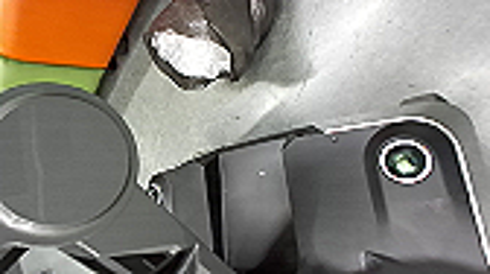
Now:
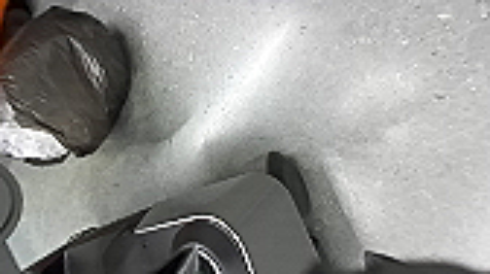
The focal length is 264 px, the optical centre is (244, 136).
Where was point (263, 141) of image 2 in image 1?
[412, 87]
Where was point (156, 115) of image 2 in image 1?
[293, 56]
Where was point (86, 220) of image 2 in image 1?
[200, 145]
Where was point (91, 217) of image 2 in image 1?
[207, 143]
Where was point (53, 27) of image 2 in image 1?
out of view
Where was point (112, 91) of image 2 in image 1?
[262, 27]
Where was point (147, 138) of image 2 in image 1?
[280, 77]
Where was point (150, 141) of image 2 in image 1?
[282, 80]
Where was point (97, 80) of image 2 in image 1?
[257, 14]
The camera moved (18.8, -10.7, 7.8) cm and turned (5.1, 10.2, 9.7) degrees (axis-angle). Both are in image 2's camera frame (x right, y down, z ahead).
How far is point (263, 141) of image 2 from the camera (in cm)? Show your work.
Same point in image 1: (412, 87)
Lens distortion: small
Without the rotation = (412, 87) rotated by (-5.1, -10.2, -9.7) degrees = (343, 93)
Parallax in x = 343 - 263 = 80 px
Pixels from centre = 343 - 244 = 99 px
Depth = (focal length × move right - pixels from centre × move ahead) / parallax = (264 × 18.8 - 99 × 7.8) / 80 = (4963.2 - 772.2) / 80 = 4191 / 80 = 52.4 cm
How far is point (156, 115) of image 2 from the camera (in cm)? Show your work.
Same point in image 1: (293, 56)
Lens distortion: small
Without the rotation = (293, 56) rotated by (-5.1, -10.2, -9.7) degrees = (233, 79)
Parallax in x = 233 - 156 = 77 px
Pixels from centre = 233 - 244 = -11 px
Depth = (focal length × move right - pixels from centre × move ahead) / parallax = (264 × 18.8 - (-11) × 7.8) / 77 = (4963.2 - (-85.8)) / 77 = 5049 / 77 = 65.6 cm
